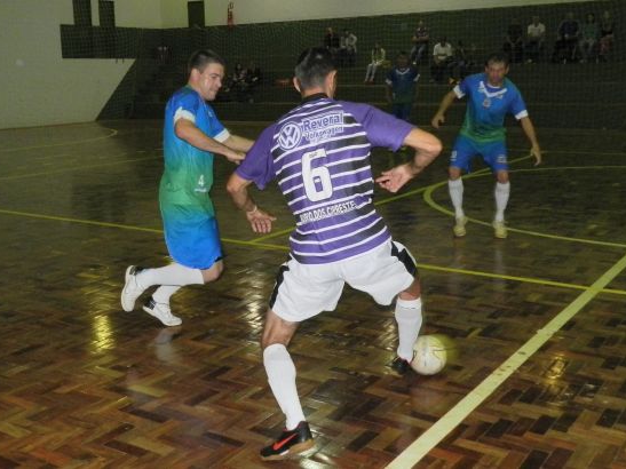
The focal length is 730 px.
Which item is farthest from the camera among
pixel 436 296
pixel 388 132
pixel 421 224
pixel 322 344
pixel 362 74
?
pixel 362 74

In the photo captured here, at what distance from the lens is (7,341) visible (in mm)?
5318

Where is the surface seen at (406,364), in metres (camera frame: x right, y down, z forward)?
(0.59, 0.82, 4.65)

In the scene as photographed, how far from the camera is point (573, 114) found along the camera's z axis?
22.9 metres

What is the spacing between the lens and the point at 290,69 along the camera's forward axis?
3058 cm

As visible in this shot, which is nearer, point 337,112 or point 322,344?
point 337,112

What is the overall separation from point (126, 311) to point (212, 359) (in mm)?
1304

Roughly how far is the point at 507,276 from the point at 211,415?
3.67 m

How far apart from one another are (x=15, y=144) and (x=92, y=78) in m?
10.0

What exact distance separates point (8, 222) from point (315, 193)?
7.42m

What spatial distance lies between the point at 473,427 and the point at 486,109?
196 inches

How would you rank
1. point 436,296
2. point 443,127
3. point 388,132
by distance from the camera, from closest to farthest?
1. point 388,132
2. point 436,296
3. point 443,127

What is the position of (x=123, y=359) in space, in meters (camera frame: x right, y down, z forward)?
(-1.29, 0.85, 4.99)

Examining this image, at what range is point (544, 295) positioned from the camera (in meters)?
6.20

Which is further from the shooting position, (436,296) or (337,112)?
(436,296)

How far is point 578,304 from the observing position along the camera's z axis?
233 inches

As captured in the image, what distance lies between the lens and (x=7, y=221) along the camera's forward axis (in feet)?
32.4

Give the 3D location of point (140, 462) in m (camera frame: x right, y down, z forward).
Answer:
(-0.84, 1.11, 3.58)

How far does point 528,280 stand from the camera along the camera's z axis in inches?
261

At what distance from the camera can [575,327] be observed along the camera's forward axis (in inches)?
212

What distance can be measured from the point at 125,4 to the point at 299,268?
3039 cm

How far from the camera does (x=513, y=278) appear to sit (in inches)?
265

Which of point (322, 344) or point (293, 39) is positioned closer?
point (322, 344)
